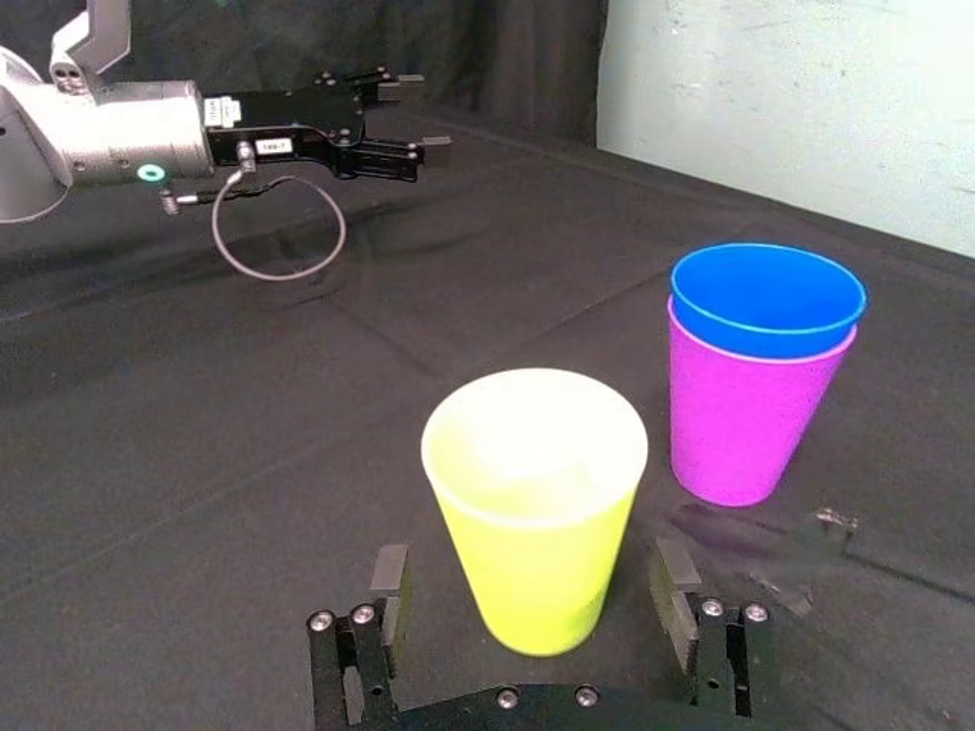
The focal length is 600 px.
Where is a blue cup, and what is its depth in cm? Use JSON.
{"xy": [764, 300], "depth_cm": 24.0}
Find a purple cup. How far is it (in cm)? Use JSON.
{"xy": [742, 410], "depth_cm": 20.8}
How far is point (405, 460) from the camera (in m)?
0.28
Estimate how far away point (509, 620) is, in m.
0.19
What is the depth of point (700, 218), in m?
0.48
